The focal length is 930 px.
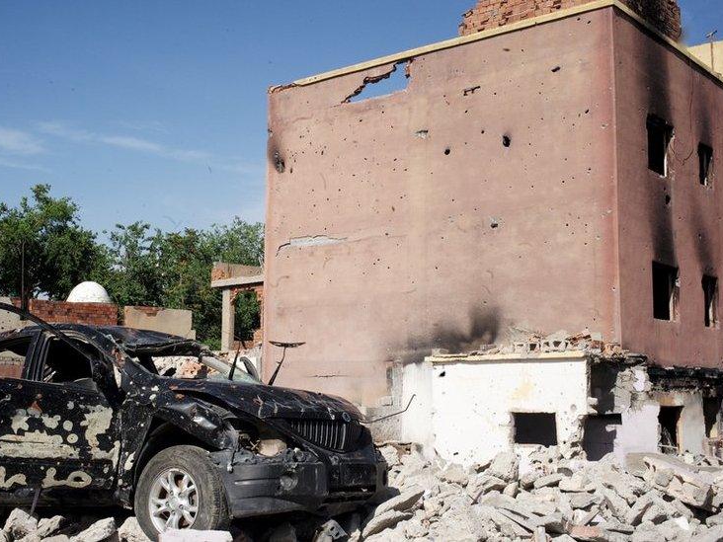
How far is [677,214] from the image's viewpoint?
16283 mm

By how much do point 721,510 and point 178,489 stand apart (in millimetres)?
5351

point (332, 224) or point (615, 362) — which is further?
point (332, 224)

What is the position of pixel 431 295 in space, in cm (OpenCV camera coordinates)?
(121, 43, 1630)

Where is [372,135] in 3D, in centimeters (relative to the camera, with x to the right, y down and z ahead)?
(21, -252, 1738)

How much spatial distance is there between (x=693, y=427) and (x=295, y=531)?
1012 centimetres

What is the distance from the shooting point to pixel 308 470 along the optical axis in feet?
25.2

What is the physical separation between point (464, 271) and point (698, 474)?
256 inches

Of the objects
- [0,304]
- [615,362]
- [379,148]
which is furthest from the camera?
[379,148]

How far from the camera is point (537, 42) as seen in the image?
51.4ft

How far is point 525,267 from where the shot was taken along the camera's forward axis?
15.3 meters

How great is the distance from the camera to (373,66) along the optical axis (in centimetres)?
1764

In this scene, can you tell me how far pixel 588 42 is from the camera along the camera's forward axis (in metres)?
15.2

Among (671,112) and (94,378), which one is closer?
(94,378)

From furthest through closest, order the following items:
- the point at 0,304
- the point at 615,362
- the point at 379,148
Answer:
1. the point at 379,148
2. the point at 615,362
3. the point at 0,304

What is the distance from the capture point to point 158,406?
778 centimetres

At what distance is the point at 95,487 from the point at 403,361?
906 cm

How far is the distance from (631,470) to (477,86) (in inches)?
305

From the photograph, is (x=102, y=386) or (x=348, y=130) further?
(x=348, y=130)

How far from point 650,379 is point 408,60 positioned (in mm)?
7064

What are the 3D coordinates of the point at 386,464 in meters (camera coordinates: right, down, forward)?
(0.24, 1.86, 8.94)

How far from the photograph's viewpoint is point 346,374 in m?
17.2

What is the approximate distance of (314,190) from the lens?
58.9 feet
